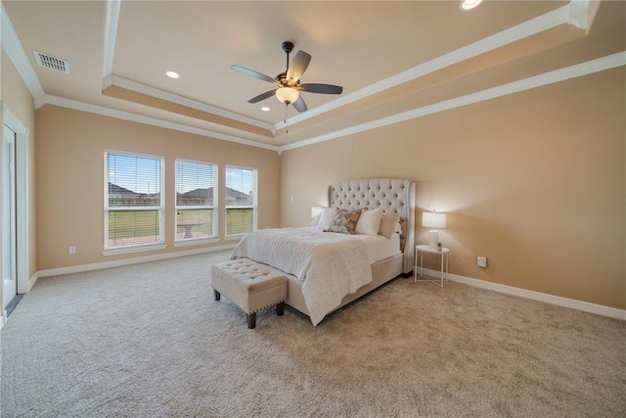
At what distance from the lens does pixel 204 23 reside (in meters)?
2.43

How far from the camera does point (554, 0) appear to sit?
2.11 metres

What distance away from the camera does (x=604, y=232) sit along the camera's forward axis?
8.61 ft

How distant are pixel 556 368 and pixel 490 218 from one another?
78.9 inches

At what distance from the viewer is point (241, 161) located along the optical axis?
6000 millimetres

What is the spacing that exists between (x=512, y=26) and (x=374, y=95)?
1.72 metres

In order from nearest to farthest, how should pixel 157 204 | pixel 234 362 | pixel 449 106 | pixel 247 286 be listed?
pixel 234 362, pixel 247 286, pixel 449 106, pixel 157 204

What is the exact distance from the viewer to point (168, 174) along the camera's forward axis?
489cm

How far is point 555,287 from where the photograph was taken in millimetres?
2916

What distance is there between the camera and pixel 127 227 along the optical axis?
4.52 m

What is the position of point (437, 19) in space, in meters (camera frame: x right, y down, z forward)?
(1.23, -1.87, 2.32)

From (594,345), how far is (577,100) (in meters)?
2.63

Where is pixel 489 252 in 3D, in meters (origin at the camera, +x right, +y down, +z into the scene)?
(2.54, 0.62, 3.37)

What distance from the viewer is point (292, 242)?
9.21 feet

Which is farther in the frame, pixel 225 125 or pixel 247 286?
pixel 225 125

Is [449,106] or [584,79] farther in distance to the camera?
[449,106]

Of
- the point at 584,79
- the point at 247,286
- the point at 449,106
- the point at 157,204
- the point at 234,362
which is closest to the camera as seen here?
the point at 234,362

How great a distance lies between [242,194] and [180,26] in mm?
4091

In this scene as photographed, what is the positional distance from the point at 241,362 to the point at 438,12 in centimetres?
357

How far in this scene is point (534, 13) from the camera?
226cm

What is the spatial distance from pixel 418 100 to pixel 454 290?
9.34 feet

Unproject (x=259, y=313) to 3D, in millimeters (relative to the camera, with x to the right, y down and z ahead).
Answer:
(-602, 1183, 2654)
